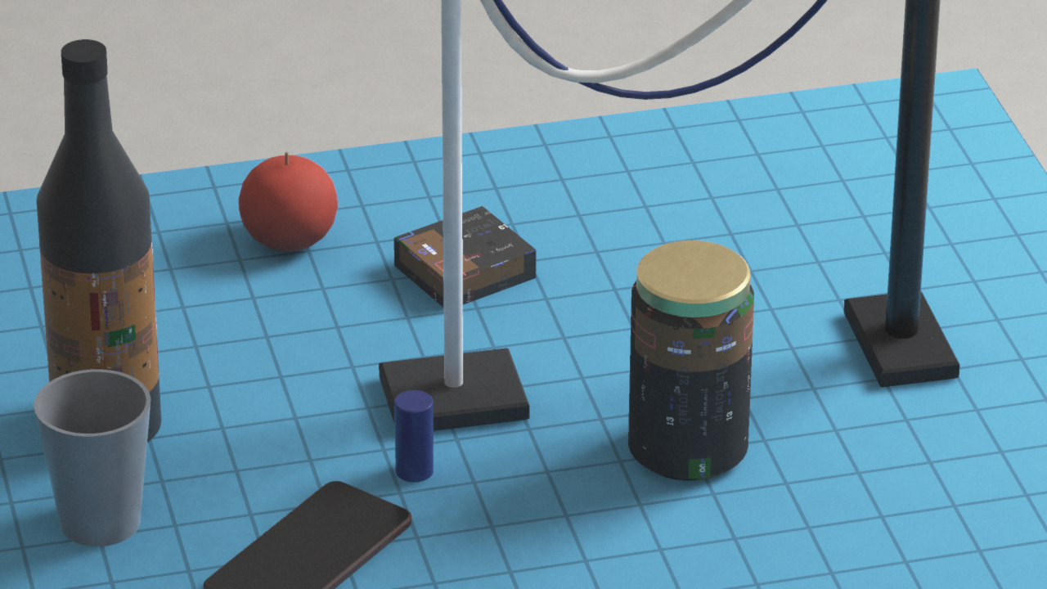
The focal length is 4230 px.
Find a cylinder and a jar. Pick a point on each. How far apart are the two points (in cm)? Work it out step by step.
Cylinder: at (414, 436), depth ≈ 287.5 cm
Jar: at (690, 360), depth ≈ 283.7 cm
Gap in the image plane ≈ 19.4 cm
Depth gap = 287.5 − 283.7 = 3.8 cm
Distance = √(gap in the image plane² + depth gap²) = √(19.4² + 3.8²) = 19.8 cm
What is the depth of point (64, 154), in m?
2.82
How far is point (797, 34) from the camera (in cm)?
527.6
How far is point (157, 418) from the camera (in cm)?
293.9
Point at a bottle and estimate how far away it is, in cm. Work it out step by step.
Location: (96, 240)
Opposite edges: (39, 245), (150, 238)
Size in pixels = √((150 − 39)² + (245 − 238)²) = 111 px
Real size ≈ 7.5 cm
Depth = focal length × real size / size in pixels = 4230 × 7.5 / 111 = 285.8 cm
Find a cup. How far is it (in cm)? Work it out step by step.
Location: (95, 452)
Opposite edges: (92, 370), (92, 546)
Size in pixels = 546 − 370 = 176 px
Real size ≈ 11.8 cm
Depth = focal length × real size / size in pixels = 4230 × 11.8 / 176 = 283.6 cm
